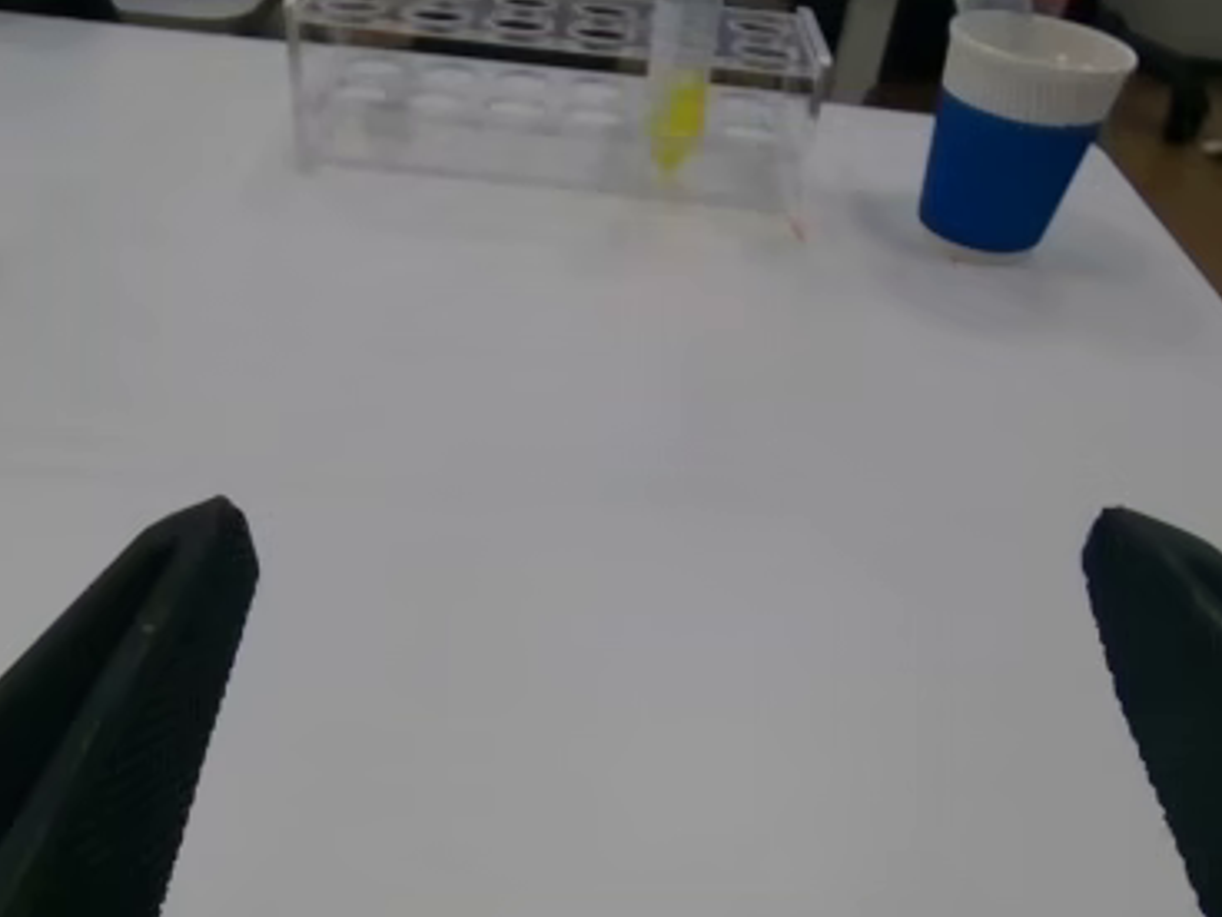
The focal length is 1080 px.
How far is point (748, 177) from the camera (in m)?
0.515
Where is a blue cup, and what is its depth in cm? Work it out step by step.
Position in the image: (1037, 71)
Opposite edges: (938, 122), (1088, 149)
Span in pixels = √((1088 - 938)² + (149 - 122)²) = 152 px
Real span ≈ 6.4 cm
Depth = focal length × real span / span in pixels = 1080 × 6.4 / 152 = 45.5 cm
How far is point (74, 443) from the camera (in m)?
0.346
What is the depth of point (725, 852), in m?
0.258
